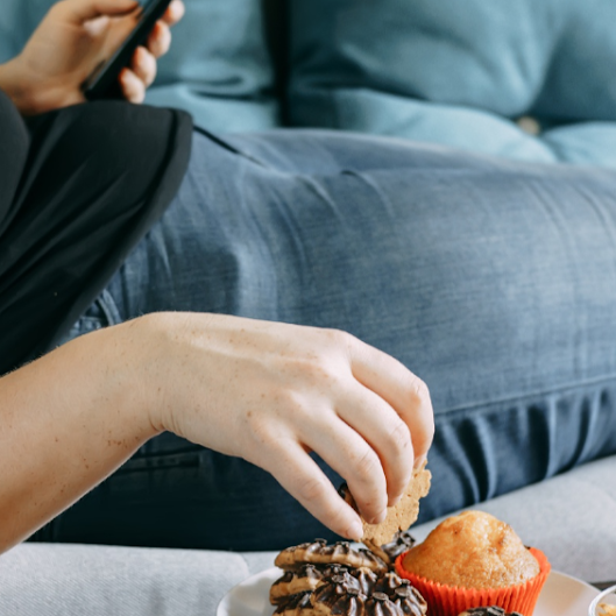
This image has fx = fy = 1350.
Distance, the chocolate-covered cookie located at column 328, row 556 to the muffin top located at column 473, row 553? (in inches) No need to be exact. 3 in.
